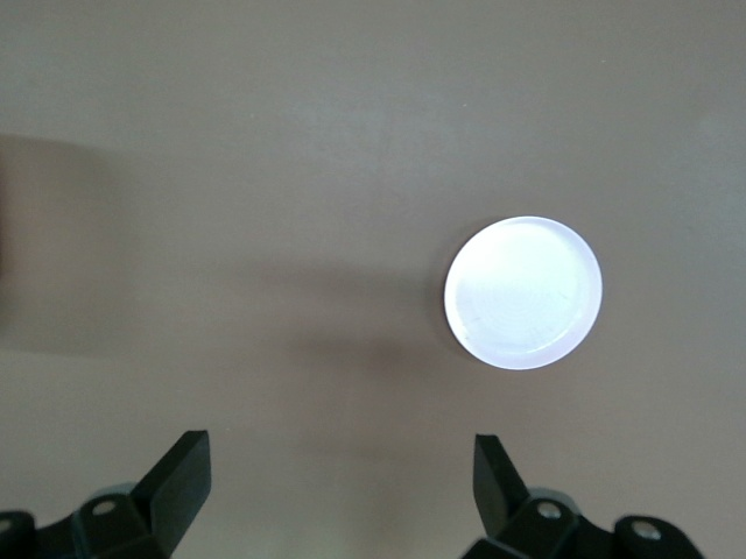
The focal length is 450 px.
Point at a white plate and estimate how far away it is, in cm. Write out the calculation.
Pixel: (523, 295)
Edge pixels: (444, 293), (602, 293)
Apparent span = 602 - 444 = 158 px
Physical span: about 18.9 cm
Depth = focal length * physical span / apparent span = 450 * 18.9 / 158 = 53.8 cm
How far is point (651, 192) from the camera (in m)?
0.528
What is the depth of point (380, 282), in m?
0.548
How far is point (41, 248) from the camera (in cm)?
54.0
